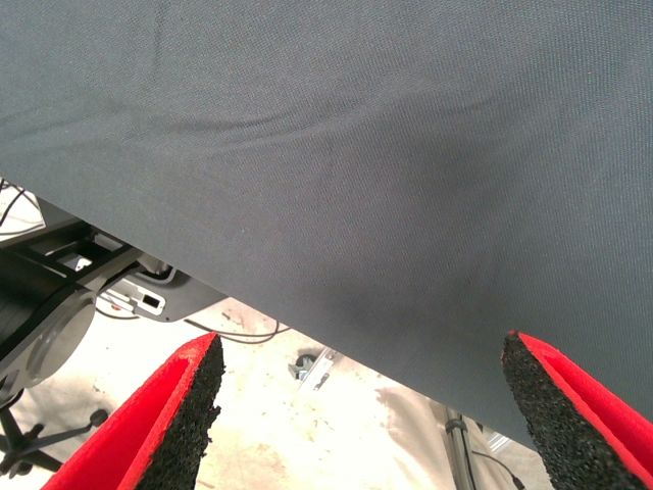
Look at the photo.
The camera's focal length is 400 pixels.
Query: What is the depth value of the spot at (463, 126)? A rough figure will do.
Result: around 0.15 meters
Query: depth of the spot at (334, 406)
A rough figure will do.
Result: around 1.88 meters
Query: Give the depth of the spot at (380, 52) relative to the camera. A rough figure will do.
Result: around 0.14 meters
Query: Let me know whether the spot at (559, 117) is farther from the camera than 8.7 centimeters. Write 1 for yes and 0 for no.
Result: 1
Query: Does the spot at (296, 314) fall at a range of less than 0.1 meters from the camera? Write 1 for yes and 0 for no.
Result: 0
